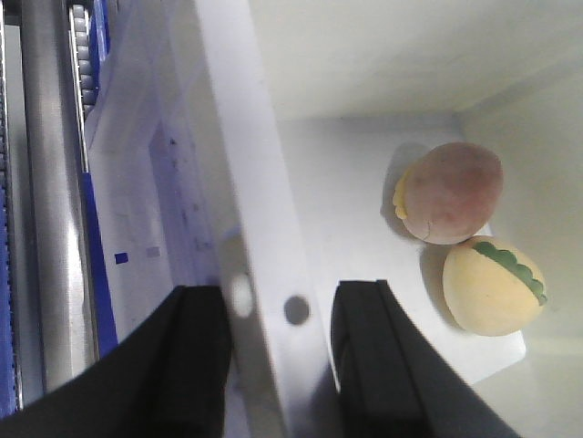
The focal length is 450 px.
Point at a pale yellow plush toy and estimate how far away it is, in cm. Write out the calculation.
Pixel: (495, 289)
Edge pixels: (449, 305), (535, 265)
Size in pixels = sqrt((535 - 449)^2 + (305 - 265)^2) = 95 px
Actual size: about 7.1 cm
Distance from the camera = focal length * actual size / size in pixels = 450 * 7.1 / 95 = 33.6 cm
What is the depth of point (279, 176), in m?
0.10
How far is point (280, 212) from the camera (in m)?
0.10
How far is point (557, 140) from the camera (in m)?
0.39
